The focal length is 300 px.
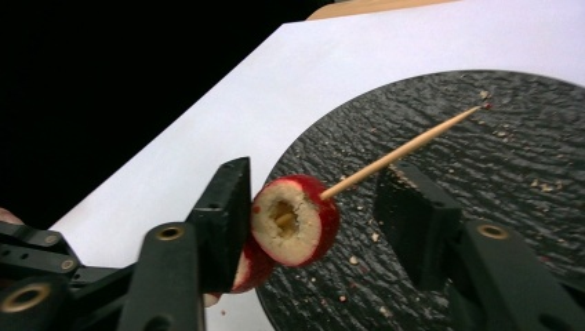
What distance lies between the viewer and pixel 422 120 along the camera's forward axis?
0.208m

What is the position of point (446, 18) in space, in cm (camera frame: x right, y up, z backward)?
(16.0, 15.2, -30.6)

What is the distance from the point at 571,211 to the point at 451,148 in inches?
2.63

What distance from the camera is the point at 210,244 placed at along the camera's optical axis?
0.074 metres

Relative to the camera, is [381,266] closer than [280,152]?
Yes

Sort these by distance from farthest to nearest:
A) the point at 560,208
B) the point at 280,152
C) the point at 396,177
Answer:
the point at 280,152 → the point at 560,208 → the point at 396,177

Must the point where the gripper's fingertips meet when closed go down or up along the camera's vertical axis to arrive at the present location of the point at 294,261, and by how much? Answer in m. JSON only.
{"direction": "down", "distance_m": 0.021}

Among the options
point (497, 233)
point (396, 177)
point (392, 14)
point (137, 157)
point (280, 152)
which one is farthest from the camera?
point (137, 157)

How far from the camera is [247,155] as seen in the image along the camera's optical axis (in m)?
0.316

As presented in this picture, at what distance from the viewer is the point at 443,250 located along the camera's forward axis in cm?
7.7

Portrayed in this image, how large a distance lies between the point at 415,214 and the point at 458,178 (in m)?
0.107

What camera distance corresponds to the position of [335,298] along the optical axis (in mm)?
155

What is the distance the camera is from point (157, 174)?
1.270 feet

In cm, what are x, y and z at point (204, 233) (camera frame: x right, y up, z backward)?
(-2.1, -1.6, -7.3)

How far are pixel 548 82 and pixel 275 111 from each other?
247 mm

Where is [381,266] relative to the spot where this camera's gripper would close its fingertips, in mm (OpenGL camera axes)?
(39, -45, -46)

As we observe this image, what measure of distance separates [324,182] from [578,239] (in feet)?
0.440

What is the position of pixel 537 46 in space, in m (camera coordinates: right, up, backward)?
(0.184, 0.090, -0.222)

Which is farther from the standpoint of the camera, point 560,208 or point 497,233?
point 560,208

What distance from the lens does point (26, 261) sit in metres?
0.172

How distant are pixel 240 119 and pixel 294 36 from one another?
0.199 meters

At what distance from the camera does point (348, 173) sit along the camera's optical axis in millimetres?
213

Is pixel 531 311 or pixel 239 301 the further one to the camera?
pixel 239 301

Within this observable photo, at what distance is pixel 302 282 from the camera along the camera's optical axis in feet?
0.552

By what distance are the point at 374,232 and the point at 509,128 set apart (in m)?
0.097

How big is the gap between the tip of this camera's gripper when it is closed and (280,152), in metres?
0.181

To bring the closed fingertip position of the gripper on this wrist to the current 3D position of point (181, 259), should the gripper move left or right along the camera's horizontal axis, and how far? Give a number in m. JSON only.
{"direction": "left", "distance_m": 0.031}
